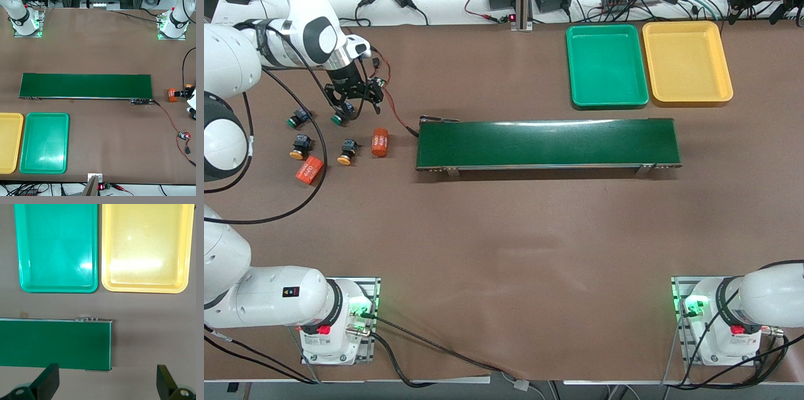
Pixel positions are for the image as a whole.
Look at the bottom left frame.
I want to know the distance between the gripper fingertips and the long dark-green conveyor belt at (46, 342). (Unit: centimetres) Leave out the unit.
40.3
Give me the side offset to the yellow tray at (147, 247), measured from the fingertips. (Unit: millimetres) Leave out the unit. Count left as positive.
-98
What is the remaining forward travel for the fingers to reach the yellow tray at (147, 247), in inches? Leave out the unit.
15.1
